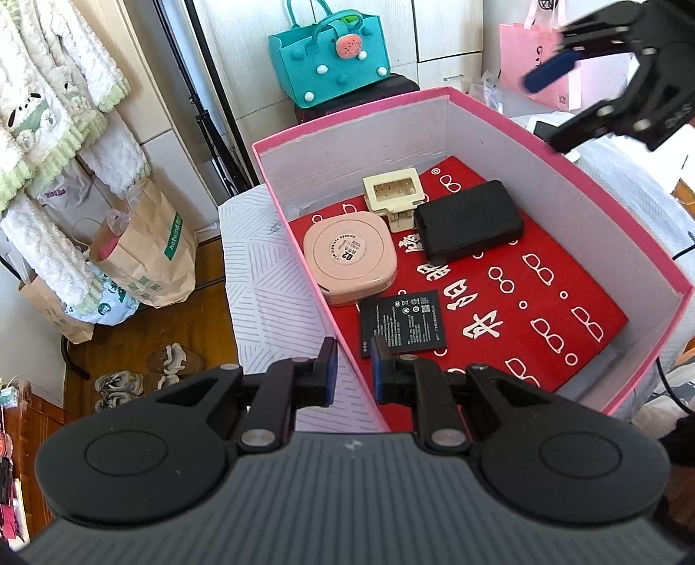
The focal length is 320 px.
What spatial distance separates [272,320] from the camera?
26.6cm

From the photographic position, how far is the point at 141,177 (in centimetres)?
86.9

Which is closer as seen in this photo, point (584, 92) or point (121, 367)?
point (584, 92)

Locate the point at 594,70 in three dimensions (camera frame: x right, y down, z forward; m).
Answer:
(0.733, -0.599, 0.625)

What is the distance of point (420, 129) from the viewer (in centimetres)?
30.7

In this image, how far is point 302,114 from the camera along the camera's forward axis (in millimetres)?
837

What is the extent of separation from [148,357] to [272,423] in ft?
3.822

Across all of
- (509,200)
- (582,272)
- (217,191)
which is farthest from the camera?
(217,191)

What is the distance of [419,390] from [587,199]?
212 millimetres

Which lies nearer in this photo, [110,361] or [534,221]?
[534,221]

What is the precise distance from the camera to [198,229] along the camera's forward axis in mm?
1207

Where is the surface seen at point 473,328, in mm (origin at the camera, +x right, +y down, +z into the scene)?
(91, 44, 227)

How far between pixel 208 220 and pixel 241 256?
1.019 metres

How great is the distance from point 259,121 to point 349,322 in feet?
2.915

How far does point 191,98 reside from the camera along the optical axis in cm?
94.5

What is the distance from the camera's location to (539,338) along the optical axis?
205mm

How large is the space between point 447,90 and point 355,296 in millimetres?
222

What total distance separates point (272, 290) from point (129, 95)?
951mm

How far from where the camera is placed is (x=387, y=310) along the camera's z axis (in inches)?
9.72

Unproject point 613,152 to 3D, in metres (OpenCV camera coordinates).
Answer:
(0.417, -0.185, 0.364)

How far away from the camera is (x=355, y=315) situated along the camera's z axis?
0.254 m

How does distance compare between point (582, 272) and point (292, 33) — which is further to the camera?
point (292, 33)

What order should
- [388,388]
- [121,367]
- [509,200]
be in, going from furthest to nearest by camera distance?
[121,367] → [509,200] → [388,388]
